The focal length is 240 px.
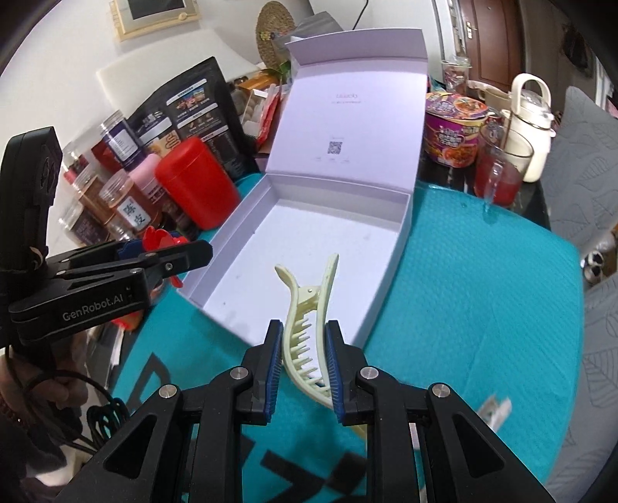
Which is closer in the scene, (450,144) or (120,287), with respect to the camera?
(120,287)

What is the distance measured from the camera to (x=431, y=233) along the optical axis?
27.2 centimetres

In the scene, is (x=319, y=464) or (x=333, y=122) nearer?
(x=319, y=464)

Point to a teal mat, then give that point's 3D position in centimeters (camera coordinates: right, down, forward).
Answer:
(483,294), at (20.1, 3.4, 21.0)

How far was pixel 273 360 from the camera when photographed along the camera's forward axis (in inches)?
3.31

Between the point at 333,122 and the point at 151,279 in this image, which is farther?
the point at 333,122

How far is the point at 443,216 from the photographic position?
0.904 ft

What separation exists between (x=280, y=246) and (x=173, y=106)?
33.3cm

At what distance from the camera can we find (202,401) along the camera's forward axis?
0.200 ft

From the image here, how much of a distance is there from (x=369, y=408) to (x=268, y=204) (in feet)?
1.15

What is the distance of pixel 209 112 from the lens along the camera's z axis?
0.34m

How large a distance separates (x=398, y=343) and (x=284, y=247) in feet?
0.64

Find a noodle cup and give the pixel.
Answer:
[454,128]

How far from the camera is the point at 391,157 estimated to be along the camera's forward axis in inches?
9.93

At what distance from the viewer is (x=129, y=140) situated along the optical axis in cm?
29.7

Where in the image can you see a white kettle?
[531, 128]

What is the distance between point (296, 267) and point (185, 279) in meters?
0.15

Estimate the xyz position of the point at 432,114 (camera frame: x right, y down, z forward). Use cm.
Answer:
(19.9, -23.3, 27.7)

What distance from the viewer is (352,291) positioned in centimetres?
26.6

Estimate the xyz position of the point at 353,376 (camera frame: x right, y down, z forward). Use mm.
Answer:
(17, 38, 73)
